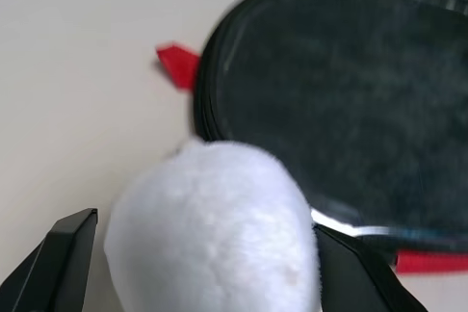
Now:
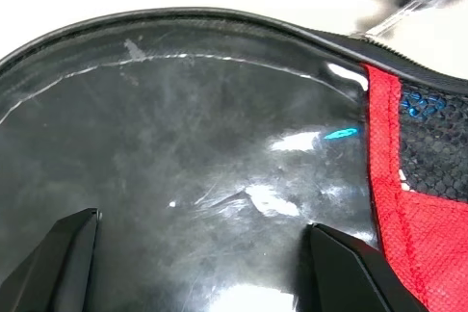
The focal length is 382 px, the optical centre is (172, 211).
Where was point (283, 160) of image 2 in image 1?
out of view
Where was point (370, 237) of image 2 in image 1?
out of view
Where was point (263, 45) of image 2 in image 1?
out of view
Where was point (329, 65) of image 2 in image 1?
out of view
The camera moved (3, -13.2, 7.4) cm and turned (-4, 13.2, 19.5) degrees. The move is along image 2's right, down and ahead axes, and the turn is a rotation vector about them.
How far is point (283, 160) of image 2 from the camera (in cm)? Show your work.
Match in image 1: out of view, so can't triangulate
Depth: about 14.0 cm
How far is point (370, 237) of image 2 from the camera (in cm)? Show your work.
Match in image 1: out of view, so can't triangulate
Depth: about 14.2 cm
